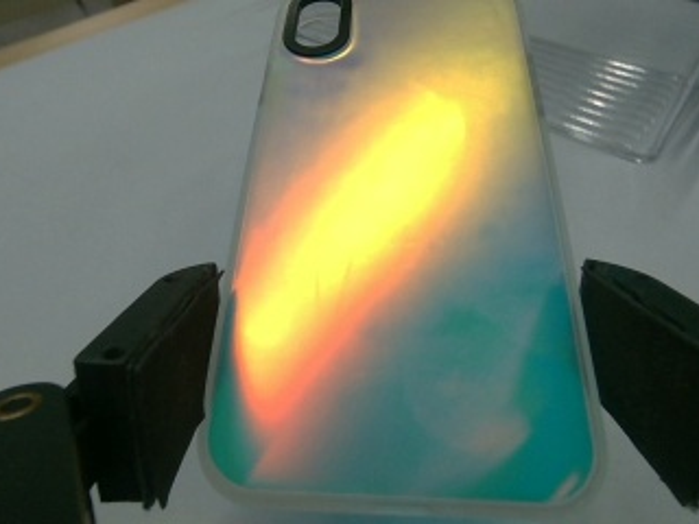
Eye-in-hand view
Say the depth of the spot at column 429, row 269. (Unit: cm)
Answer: About 9.0 centimeters.
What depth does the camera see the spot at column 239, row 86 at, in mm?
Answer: About 287 millimeters.
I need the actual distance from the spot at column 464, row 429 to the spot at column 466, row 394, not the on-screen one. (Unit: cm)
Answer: About 0.6 centimeters.
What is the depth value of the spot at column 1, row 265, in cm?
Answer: About 19.3 centimeters.
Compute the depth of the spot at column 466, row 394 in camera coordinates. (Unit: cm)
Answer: About 7.8 centimeters.
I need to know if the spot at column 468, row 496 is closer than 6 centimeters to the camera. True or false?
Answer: False.
